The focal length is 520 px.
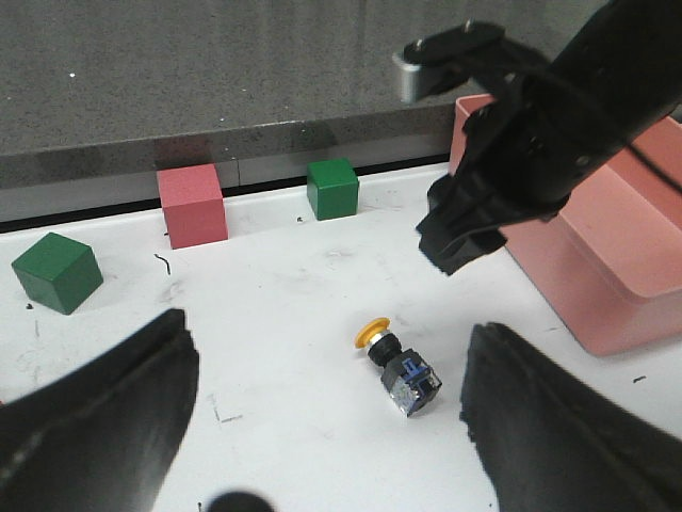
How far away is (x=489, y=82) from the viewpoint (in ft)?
0.900

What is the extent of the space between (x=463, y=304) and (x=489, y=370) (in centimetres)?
43.4

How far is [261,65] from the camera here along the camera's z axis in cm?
66.1

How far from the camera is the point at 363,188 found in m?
0.644

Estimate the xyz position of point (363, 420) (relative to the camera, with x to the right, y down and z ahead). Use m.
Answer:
(0.018, 0.153, 0.426)

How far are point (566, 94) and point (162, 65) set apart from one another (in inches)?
21.04

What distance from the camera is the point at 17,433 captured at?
0.063 metres

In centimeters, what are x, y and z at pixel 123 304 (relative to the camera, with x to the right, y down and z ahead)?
(-20.7, 6.8, 49.7)

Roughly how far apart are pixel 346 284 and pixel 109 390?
1.505 feet

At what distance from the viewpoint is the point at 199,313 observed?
19.48 inches

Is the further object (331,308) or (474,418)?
(331,308)

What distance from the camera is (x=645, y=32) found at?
8.13 inches

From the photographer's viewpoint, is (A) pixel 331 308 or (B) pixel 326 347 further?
(A) pixel 331 308

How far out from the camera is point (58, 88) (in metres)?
0.591

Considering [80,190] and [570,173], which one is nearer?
[570,173]

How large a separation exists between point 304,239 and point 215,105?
18.0cm

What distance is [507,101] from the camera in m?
0.268

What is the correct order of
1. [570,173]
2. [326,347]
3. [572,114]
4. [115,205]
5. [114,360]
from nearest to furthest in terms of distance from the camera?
1. [114,360]
2. [572,114]
3. [570,173]
4. [326,347]
5. [115,205]

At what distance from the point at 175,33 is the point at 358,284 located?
1.436ft

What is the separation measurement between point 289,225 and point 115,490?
1.683 feet

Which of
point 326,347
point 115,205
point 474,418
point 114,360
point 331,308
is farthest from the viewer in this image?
point 115,205

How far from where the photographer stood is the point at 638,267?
565 millimetres

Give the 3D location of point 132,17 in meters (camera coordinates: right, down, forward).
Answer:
(-0.292, -0.300, 0.736)
